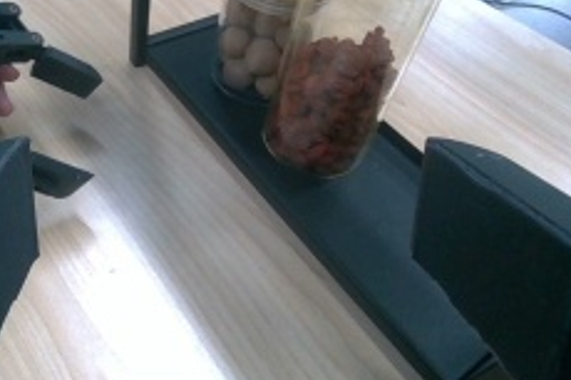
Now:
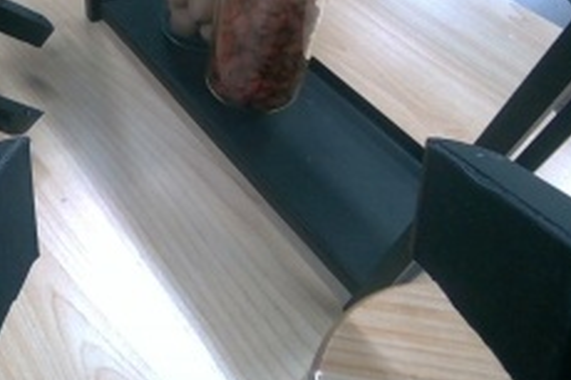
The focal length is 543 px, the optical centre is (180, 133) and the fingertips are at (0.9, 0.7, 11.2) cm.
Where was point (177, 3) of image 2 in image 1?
[232, 54]
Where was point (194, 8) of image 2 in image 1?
[251, 60]
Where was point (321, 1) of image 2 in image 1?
[400, 64]
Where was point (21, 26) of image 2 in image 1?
[67, 76]
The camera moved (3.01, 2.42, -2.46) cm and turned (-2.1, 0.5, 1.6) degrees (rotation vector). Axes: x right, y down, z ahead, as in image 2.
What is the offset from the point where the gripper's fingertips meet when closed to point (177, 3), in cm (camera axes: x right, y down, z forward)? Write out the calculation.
Same point in image 1: (232, 54)
Lens distortion: small
Corrected for the turn = (232, 54) rotated by (2.1, -0.5, -1.6) degrees = (225, 32)
Parallax in x = 225 - 177 = 48 px
Pixels from centre = 225 - 180 = 45 px
Depth = (focal length * move right - pixels from centre * move ahead) / parallax = (543 * 3.01 - 45 * (-2.46)) / 48 = (1634.43 - (-110.7)) / 48 = 1745.13 / 48 = 36.4 cm
Right of the camera = (x - centre x) * depth / focal length = (177 - 180) * 36.4 / 543 = -0.2 cm
Down from the camera = (y - centre y) * depth / focal length = (3 - 133) * 36.4 / 543 = -8.7 cm
Offset = (right, down, depth) - fingertips = (-0.2, -8.7, 36.4) - (0.9, 0.7, 11.2) = (-1.1, -9.4, 25.2) cm
Between the fingers? no
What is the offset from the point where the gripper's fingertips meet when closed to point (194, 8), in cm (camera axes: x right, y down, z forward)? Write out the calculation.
Same point in image 1: (251, 60)
Lens distortion: small
Corrected for the turn = (251, 60) rotated by (2.1, -0.5, -1.6) degrees = (244, 38)
Parallax in x = 244 - 194 = 50 px
Pixels from centre = 244 - 180 = 64 px
Depth = (focal length * move right - pixels from centre * move ahead) / parallax = (543 * 3.01 - 64 * (-2.46)) / 50 = (1634.43 - (-157.44)) / 50 = 1791.87 / 50 = 35.8 cm
Right of the camera = (x - centre x) * depth / focal length = (194 - 180) * 35.8 / 543 = 0.9 cm
Down from the camera = (y - centre y) * depth / focal length = (8 - 133) * 35.8 / 543 = -8.2 cm
Offset = (right, down, depth) - fingertips = (0.9, -8.2, 35.8) - (0.9, 0.7, 11.2) = (0.0, -8.9, 24.6) cm
Between the fingers? no
